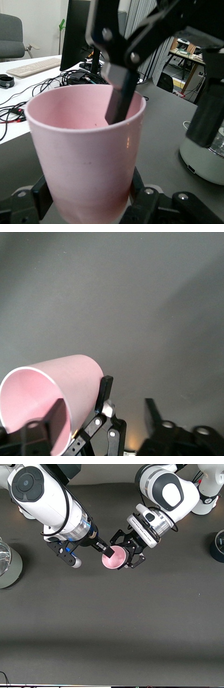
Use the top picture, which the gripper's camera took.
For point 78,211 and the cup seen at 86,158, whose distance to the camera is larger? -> point 78,211
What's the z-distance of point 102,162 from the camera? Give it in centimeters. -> 8.9 centimeters
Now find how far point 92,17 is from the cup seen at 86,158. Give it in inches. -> 2.9 inches
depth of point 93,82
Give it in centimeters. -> 106.1 centimeters
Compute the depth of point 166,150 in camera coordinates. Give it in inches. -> 31.0 inches
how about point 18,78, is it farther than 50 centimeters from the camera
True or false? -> true
